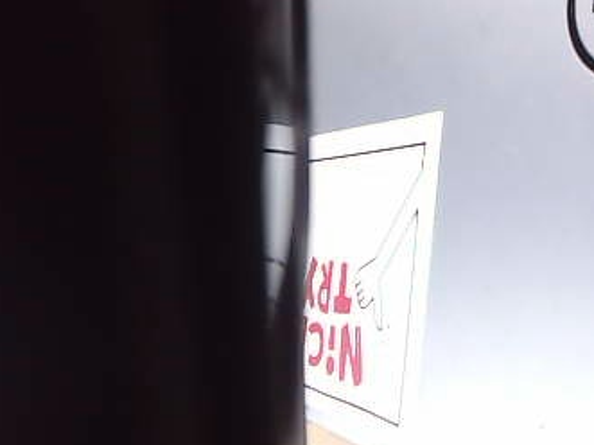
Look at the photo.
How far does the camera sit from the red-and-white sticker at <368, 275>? The red-and-white sticker at <368, 275> sits about 240mm away.
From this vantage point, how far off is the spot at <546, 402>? That's 167mm.
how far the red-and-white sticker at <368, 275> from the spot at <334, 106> roughly 64mm
